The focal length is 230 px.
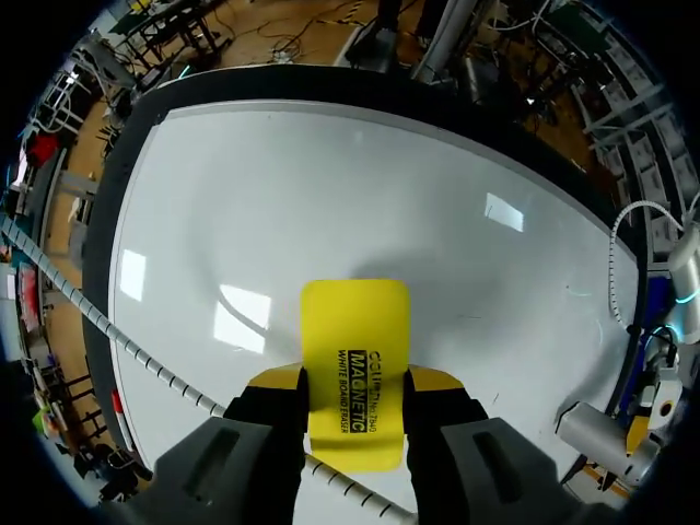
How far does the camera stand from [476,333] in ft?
0.565

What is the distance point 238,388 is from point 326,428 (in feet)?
0.399

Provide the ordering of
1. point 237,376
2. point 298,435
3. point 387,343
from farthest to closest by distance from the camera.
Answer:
point 237,376, point 387,343, point 298,435

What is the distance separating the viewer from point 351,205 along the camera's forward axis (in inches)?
6.77

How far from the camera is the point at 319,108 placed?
17.3cm

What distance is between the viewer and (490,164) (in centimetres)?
17.7

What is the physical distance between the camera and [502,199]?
0.177 metres

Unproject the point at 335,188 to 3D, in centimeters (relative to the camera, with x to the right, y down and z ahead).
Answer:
(-1.6, -6.2, 17.2)

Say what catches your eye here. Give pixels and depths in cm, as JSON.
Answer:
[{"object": "yellow eraser", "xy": [353, 339], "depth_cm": 8.9}]

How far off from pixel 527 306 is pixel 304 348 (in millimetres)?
205

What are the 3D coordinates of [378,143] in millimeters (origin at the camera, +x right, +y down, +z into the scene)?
(19, -105, 174)

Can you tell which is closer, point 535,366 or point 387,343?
point 387,343

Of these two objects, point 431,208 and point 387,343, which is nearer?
point 387,343

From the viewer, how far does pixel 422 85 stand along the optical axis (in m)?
0.179

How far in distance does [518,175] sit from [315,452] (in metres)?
0.278

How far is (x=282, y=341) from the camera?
0.166 meters

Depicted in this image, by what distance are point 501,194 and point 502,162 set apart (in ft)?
0.123

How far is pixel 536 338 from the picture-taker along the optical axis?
0.574ft
